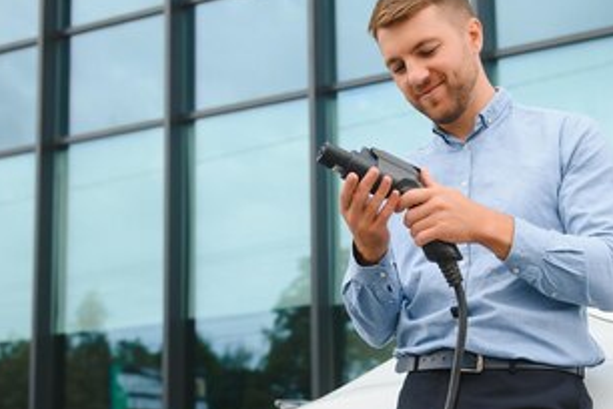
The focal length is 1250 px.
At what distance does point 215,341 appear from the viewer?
954cm

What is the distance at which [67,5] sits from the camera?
1097 centimetres

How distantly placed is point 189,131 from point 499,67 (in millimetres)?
2654

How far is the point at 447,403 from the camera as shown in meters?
1.99

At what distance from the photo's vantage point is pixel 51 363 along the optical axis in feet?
33.4

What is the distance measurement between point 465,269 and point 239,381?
288 inches

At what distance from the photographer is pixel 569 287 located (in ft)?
6.36

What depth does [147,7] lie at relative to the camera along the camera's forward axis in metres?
10.5

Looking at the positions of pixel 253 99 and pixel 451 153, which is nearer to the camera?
pixel 451 153

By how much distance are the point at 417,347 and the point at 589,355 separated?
0.30 metres

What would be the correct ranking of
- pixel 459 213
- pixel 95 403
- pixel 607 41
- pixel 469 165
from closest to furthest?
pixel 459 213 < pixel 469 165 < pixel 607 41 < pixel 95 403

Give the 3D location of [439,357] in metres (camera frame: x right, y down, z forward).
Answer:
(0.23, 0.26, 2.11)

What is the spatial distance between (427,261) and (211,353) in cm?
743

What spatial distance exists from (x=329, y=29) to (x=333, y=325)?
229 cm

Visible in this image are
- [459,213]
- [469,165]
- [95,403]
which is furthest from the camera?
[95,403]

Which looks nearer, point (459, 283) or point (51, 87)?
point (459, 283)

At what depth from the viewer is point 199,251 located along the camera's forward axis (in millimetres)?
9791

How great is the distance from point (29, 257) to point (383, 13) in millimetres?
8830

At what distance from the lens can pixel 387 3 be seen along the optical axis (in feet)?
7.05

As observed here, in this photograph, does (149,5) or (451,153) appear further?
(149,5)

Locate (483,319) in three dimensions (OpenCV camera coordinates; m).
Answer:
(0.30, 0.19, 2.09)

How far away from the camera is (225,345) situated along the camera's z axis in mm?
9477

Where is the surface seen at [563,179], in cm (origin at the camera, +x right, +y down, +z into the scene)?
(45, -4, 215)
